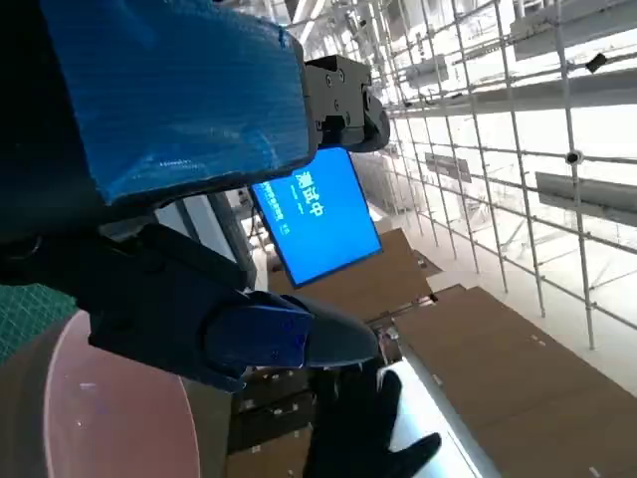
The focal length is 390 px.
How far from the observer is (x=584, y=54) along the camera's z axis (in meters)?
2.77

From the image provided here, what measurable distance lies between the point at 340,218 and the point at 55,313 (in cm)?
102.5

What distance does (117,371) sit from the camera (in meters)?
0.30

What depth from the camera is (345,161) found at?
1289mm

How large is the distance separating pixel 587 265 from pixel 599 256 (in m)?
0.14

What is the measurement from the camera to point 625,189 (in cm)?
284.3

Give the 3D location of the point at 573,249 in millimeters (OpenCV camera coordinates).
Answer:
(2326, 72, 3508)

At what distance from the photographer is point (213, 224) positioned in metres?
1.09

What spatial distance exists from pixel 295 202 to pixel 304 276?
0.830 feet

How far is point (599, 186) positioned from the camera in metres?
3.04

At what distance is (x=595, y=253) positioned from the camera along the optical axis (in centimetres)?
332.6

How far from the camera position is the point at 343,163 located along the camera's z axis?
1289 mm

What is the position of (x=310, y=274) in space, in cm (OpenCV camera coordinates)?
(-2.5, 11.2, 133.4)

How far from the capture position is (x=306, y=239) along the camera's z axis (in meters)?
1.31

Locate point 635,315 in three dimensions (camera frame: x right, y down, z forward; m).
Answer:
(2.484, 0.575, 3.017)
